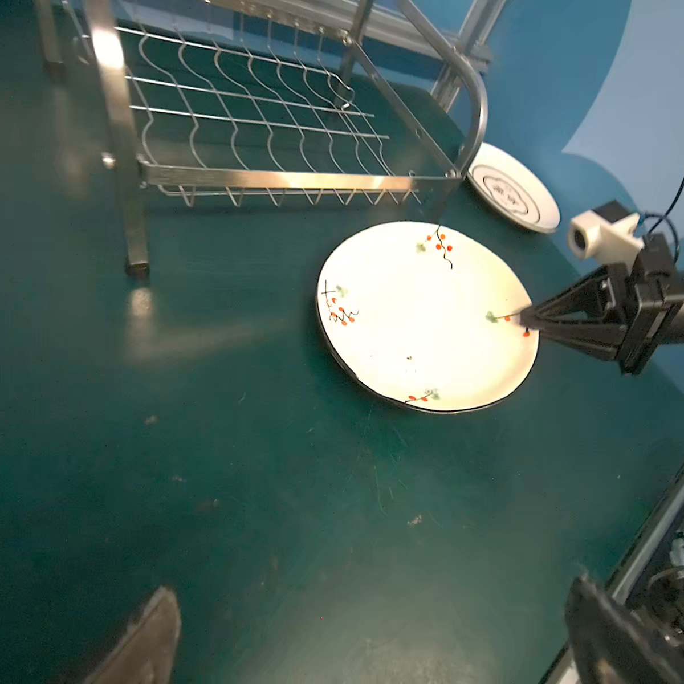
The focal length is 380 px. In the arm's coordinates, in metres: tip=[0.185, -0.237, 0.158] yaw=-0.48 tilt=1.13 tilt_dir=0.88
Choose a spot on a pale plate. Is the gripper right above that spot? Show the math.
Pale plate: at (418, 295)
Spot straight below the gripper: (249, 641)
Error right in the picture ≈ 0.100 m
Error up in the picture ≈ 0.245 m
Picture right, in the arm's axes = (cos(yaw), sin(yaw)) = (cos(-0.48), sin(-0.48)) = (0.887, -0.462)
Picture up, in the arm's axes = (-sin(yaw), cos(yaw)) = (0.462, 0.887)
Move = error right · picture right + error up · picture up = 0.100 · (0.887, -0.462) + 0.245 · (0.462, 0.887) = (0.202, 0.171) m
Goal = tip + move = (0.185, -0.237) + (0.202, 0.171) = (0.387, -0.066) m
Length of the move = √(0.202² + 0.171²) = 0.265 m
Lined up (within 0.02 m)? 0.265 ≥ 0.02, so no
